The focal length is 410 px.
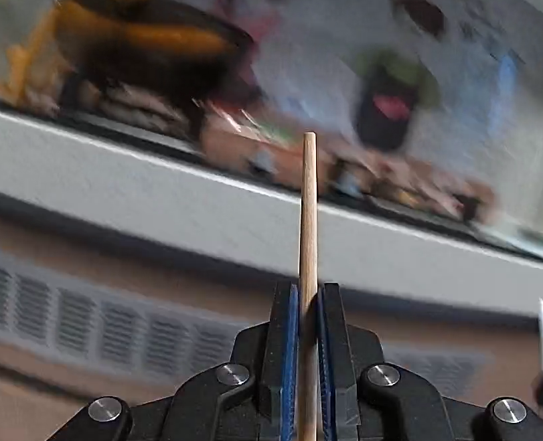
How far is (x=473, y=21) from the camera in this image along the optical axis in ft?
2.911

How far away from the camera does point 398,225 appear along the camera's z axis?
308 millimetres

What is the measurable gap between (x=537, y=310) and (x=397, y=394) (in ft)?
1.269

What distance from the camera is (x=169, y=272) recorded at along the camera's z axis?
30.7 centimetres

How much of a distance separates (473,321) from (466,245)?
0.105 metres

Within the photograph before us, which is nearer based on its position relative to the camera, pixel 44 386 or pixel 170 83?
pixel 44 386

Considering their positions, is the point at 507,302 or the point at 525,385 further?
the point at 525,385

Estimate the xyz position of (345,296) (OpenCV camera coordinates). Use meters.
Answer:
(0.062, 0.065, 0.341)

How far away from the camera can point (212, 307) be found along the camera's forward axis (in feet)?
1.044

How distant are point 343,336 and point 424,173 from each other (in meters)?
0.940

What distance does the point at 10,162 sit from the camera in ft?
0.795

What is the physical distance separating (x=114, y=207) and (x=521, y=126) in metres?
1.109

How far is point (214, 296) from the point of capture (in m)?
0.317

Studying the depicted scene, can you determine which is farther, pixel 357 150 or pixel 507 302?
pixel 357 150

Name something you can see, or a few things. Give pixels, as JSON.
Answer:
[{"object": "upright wooden chopstick", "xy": [306, 268]}]

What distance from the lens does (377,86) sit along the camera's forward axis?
34.83 inches

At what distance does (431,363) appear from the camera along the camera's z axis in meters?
0.372

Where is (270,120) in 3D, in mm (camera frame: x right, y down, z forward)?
(-3, -212, 863)
